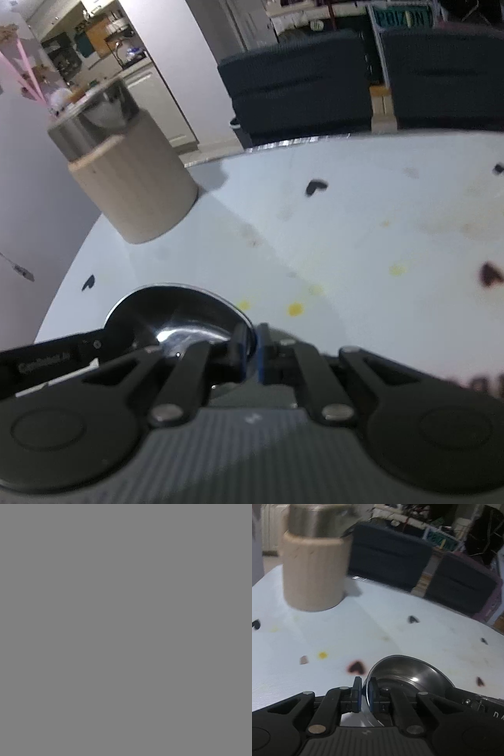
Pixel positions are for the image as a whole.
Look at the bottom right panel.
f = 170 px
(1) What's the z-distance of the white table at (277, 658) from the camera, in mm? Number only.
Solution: 242
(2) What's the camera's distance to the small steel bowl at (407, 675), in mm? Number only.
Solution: 213
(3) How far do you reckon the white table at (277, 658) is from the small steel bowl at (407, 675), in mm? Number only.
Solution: 211
